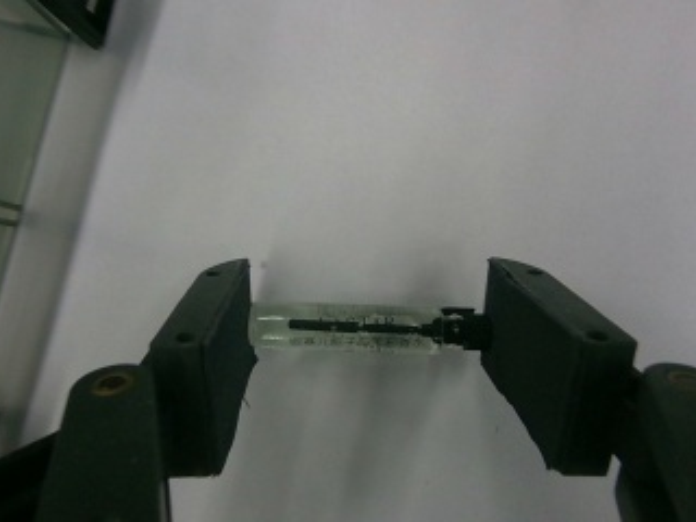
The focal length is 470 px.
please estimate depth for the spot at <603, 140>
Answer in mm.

It's 118mm away.

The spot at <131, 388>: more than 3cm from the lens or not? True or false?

true

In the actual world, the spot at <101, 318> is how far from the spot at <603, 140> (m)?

0.131m or so.

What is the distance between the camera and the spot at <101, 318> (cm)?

Estimated at 11.3cm.

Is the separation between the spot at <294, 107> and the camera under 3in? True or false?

false

